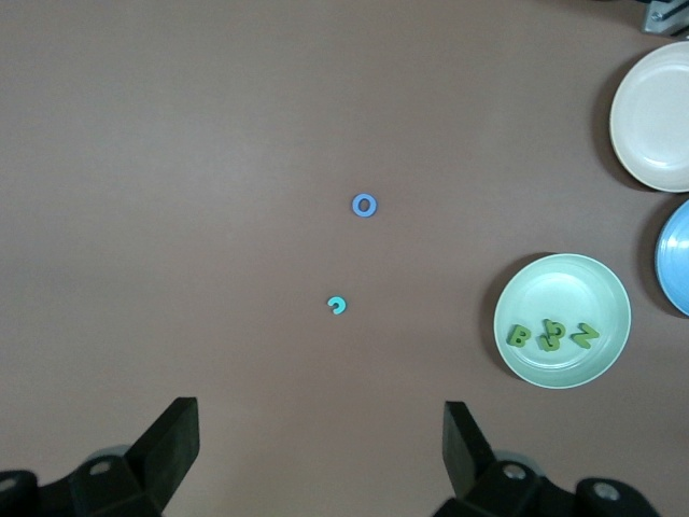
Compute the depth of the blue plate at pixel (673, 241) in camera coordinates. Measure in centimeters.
59.6 cm.
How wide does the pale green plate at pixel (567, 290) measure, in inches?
7.6 in.
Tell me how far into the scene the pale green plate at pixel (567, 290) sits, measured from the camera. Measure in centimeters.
60.7 cm.
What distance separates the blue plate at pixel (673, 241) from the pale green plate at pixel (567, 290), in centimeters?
16.4 cm.
